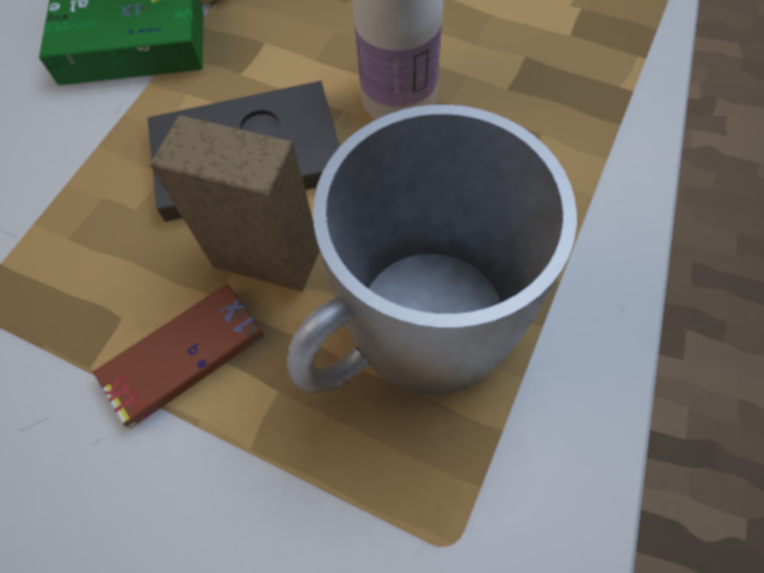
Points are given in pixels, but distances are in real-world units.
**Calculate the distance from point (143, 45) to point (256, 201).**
18.4 cm

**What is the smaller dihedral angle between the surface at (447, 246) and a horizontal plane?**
82°

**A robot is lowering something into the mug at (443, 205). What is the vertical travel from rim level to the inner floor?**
9.8 cm

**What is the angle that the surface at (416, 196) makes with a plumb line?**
3°

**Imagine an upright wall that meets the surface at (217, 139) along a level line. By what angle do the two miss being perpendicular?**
0°

